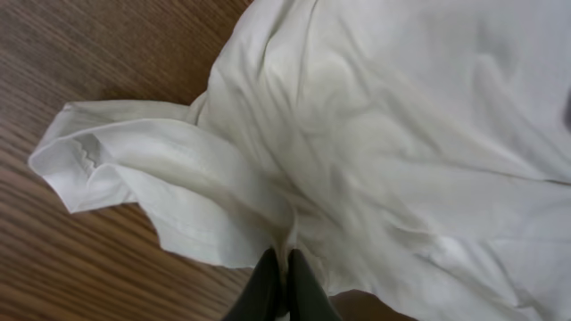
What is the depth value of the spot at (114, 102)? around 14.4 cm
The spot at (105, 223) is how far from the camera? around 16.9 cm
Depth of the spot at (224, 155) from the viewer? around 16.1 cm
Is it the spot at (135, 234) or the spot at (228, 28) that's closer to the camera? the spot at (228, 28)
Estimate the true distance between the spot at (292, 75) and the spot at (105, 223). around 13.8 cm
